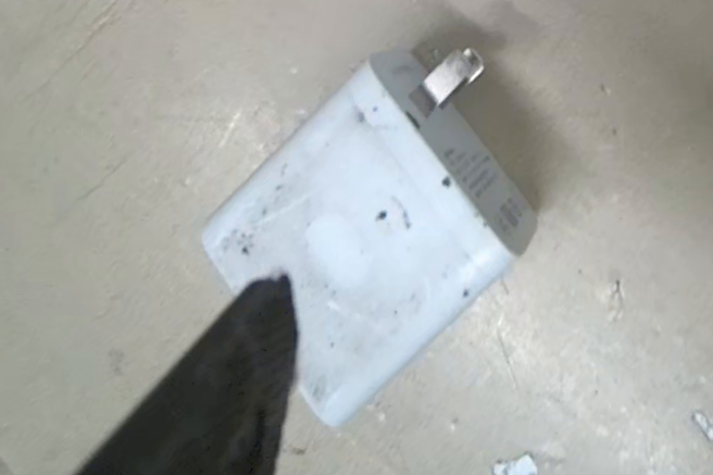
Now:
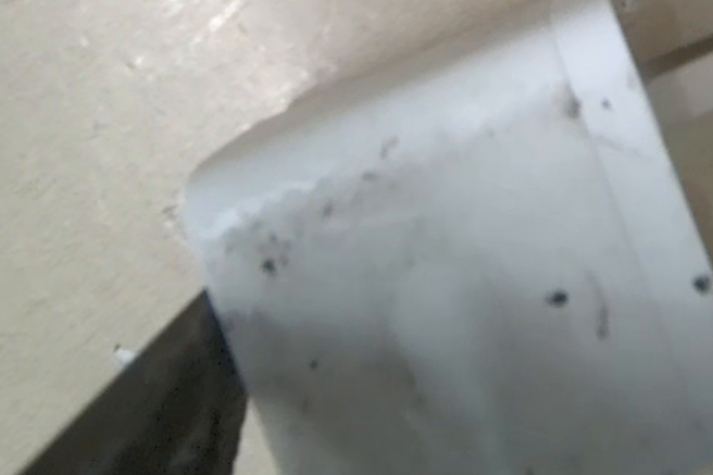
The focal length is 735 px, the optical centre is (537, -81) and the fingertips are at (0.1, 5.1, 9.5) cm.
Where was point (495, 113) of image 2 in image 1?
[327, 134]
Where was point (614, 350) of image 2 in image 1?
[416, 232]
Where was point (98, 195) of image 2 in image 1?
[184, 266]
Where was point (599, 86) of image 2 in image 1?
[370, 101]
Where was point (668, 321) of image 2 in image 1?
[436, 207]
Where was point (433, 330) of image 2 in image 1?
[329, 253]
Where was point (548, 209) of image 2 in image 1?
[363, 171]
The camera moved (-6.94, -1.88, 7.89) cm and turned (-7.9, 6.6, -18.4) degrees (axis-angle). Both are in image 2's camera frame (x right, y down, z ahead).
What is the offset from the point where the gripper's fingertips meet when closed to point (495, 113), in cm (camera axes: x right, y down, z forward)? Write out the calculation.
Same point in image 1: (327, 134)
Lens distortion: small
Without the rotation = (327, 134) rotated by (7.9, -6.6, 18.4) degrees = (196, -55)
Disparity in x = 196 - 495 = -299 px
Pixels from centre = 196 - 537 = -341 px
Depth = (focal length · move right - pixels from centre · move ahead) / disparity = (735 · (-6.94) - (-341) · 7.89) / (-299) = (-5100.9 - (-2690.49)) / (-299) = -2410.41 / (-299) = 8.1 cm
Right of the camera = (x - centre x) · depth / focal length = (495 - 537) · 8.1 / 735 = -0.5 cm
Down from the camera = (y - centre y) · depth / focal length = (113 - (-81)) · 8.1 / 735 = 2.1 cm
Offset = (right, down, depth) - fingertips = (-0.5, 2.1, 8.1) - (0.1, 5.1, 9.5) = (-0.6, -3.0, -1.4) cm
Would closing now pinch that exact spot? no
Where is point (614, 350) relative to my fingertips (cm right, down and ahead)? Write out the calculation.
Same point in image 1: (416, 232)
Lens distortion: small
Without the rotation = (416, 232) rotated by (7.9, -6.6, 18.4) degrees = (259, 62)
Disparity in x = 259 - 614 = -355 px
Pixels from centre = 259 - 537 = -278 px
Depth = (focal length · move right - pixels from centre · move ahead) / disparity = (735 · (-6.94) - (-278) · 7.89) / (-355) = (-5100.9 - (-2193.42)) / (-355) = -2907.48 / (-355) = 8.2 cm
Right of the camera ≈ 0.9 cm
Down from the camera ≈ 4.5 cm
Offset = (right, down, depth) - fingertips = (0.9, 4.5, 8.2) - (0.1, 5.1, 9.5) = (0.8, -0.6, -1.3) cm
Would closing now pinch that exact spot? maybe
